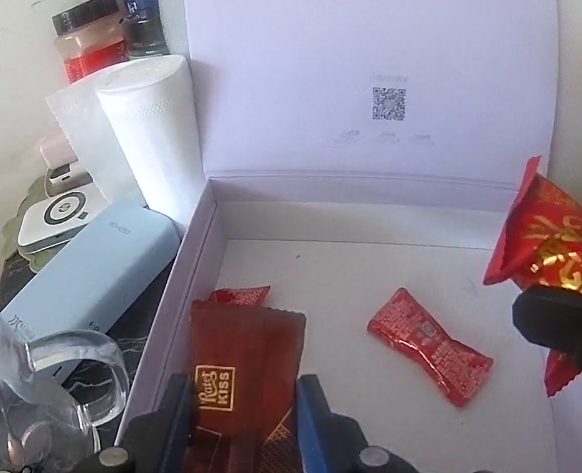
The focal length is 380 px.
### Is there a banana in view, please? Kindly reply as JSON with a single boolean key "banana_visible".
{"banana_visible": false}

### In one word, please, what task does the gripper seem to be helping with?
Packing

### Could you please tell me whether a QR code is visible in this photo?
Yes, a QR code is visible.

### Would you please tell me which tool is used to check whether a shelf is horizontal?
A spirit level

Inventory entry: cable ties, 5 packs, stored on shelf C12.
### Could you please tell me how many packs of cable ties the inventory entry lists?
5 packs

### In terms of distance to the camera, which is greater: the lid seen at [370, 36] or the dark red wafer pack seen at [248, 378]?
lid

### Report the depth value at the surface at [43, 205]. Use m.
0.294

